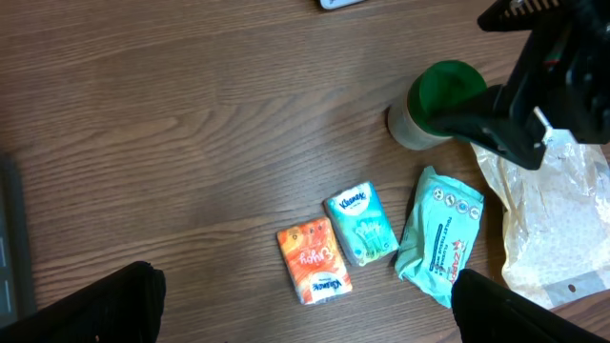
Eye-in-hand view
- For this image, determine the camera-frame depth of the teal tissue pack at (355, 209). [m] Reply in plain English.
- Close to 0.303 m.
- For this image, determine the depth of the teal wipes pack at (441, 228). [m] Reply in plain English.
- Close to 0.314 m.
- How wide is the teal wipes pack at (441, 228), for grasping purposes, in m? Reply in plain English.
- About 0.070 m across.
